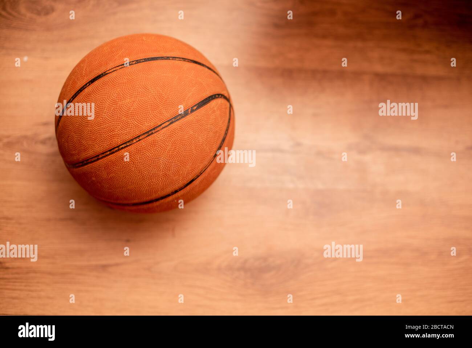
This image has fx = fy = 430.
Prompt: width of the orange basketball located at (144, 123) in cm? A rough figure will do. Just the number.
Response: 24

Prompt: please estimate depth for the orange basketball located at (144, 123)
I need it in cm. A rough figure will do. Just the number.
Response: 56

